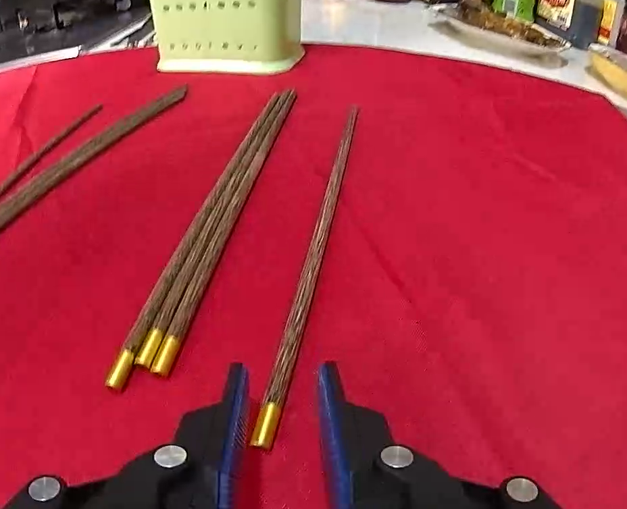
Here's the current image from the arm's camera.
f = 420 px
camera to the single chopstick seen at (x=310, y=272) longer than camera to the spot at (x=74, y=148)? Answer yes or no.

No.

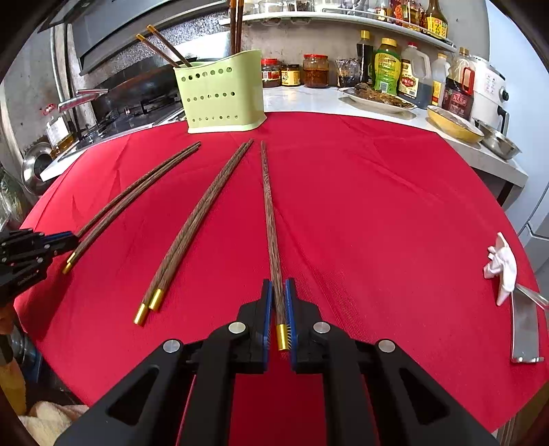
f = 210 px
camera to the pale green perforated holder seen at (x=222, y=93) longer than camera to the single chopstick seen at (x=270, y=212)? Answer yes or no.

Yes.

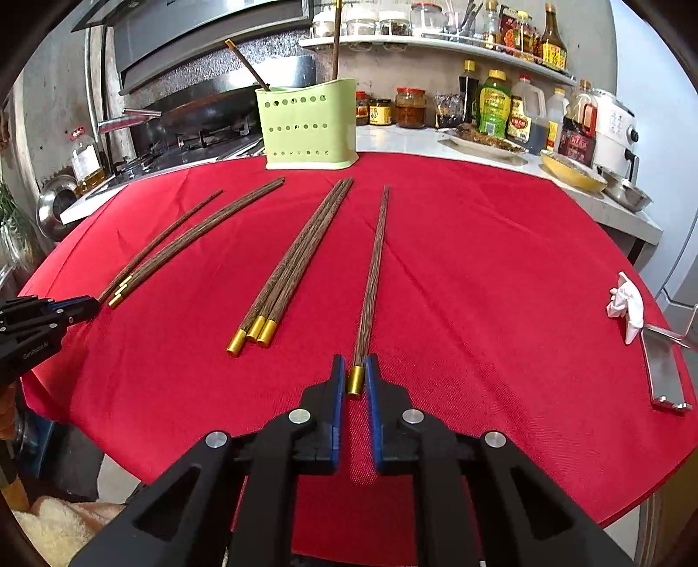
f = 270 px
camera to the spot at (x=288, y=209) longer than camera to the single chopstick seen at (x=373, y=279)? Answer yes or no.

Yes.

